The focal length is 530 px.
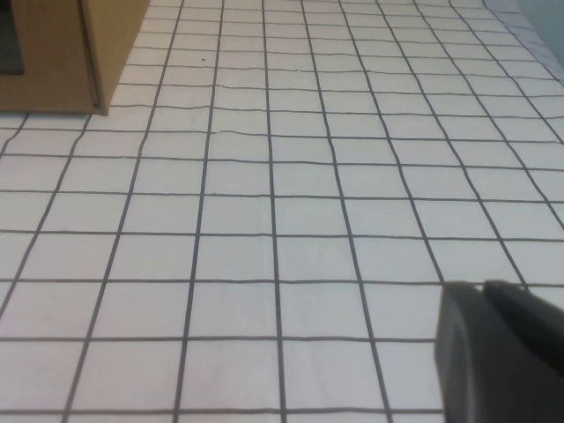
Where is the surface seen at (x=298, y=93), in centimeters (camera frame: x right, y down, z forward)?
(2.1, -11.2, 48.2)

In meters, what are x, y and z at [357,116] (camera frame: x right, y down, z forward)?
(0.070, -0.086, 0.455)

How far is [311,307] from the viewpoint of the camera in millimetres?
289

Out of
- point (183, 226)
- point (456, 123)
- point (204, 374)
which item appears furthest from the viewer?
point (456, 123)

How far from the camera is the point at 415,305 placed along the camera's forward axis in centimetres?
29.5

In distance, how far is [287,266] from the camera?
0.313 m

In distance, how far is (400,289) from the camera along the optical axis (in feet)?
0.996

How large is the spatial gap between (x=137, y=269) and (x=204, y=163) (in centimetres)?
11.2

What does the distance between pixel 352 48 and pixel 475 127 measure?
179 mm

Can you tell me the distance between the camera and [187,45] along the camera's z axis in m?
0.550

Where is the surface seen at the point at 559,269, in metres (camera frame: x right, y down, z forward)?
(0.171, 0.031, 0.324)

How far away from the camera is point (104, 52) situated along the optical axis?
0.422 metres

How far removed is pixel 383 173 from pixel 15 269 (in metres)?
0.251

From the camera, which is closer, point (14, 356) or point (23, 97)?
point (14, 356)

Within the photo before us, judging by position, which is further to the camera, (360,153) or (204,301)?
(360,153)

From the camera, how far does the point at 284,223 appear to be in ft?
1.126

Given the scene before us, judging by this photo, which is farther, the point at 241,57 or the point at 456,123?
the point at 241,57

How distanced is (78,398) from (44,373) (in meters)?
0.023

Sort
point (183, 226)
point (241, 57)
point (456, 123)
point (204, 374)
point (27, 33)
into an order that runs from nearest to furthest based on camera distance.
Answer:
point (204, 374) < point (183, 226) < point (27, 33) < point (456, 123) < point (241, 57)

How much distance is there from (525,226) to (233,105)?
0.816 ft

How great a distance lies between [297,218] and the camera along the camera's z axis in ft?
1.141

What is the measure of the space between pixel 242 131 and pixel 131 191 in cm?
11.0

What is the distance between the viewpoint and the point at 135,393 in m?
0.246
